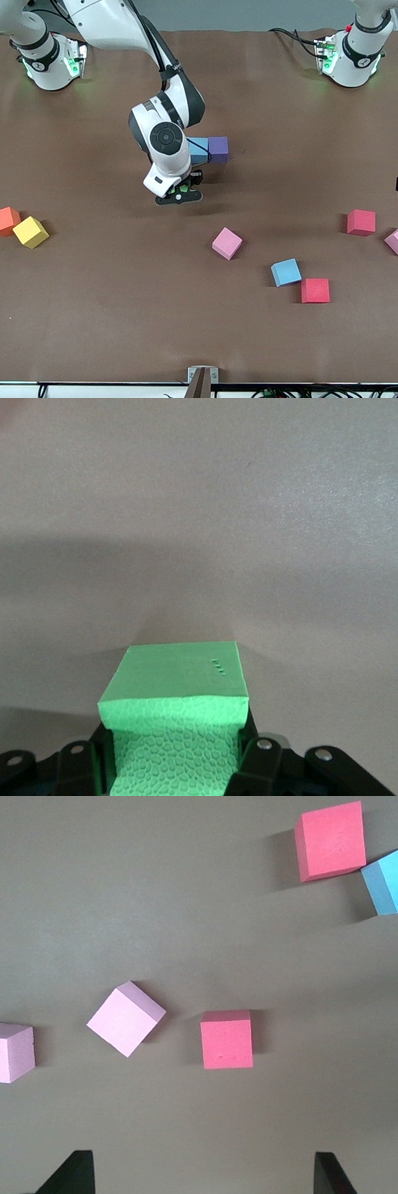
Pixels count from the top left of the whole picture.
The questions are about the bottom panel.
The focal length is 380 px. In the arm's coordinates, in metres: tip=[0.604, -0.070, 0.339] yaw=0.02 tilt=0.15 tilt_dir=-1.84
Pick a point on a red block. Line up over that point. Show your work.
Red block: at (227, 1040)
Where the gripper would land: (228, 1028)
Offset right in the picture ~ -0.002 m
Offset up in the picture ~ -0.016 m
Picture right, in the arm's axes = (cos(yaw), sin(yaw)) = (cos(0.02), sin(0.02)) = (1.000, 0.020)
Picture up, in the arm's axes = (-sin(yaw), cos(yaw)) = (-0.020, 1.000)
Move = offset right * picture right + offset up * picture up = -0.002 * (1.000, 0.020) + (-0.016) * (-0.020, 1.000) = (-0.002, -0.016) m
Goal = tip + move = (0.604, -0.070) + (-0.002, -0.016) = (0.602, -0.086) m
Distance to move = sqrt((-0.002)**2 + (-0.016)**2) = 0.016 m
Lined up to begin with (within 0.02 m)? 0.016 < 0.02, so yes
